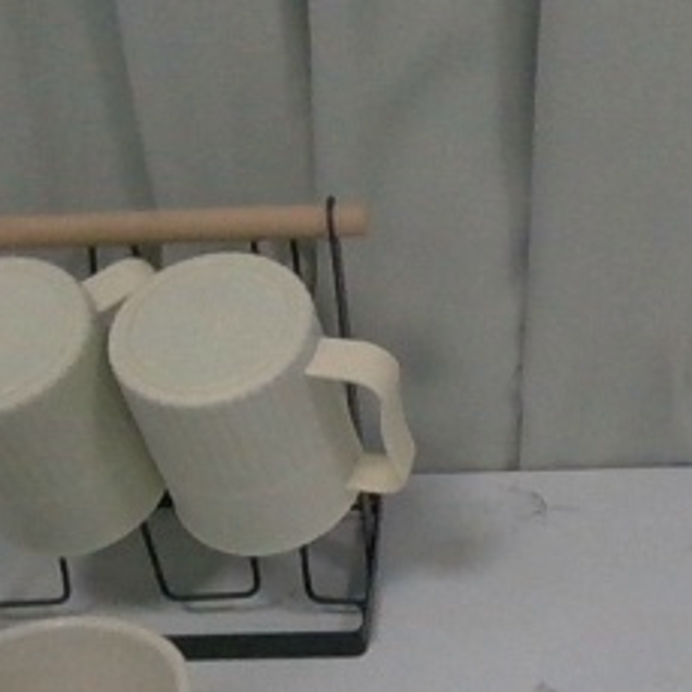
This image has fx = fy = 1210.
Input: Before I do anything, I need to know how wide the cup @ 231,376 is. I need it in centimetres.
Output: 8.8 centimetres.
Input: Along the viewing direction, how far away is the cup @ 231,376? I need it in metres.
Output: 0.419 metres.
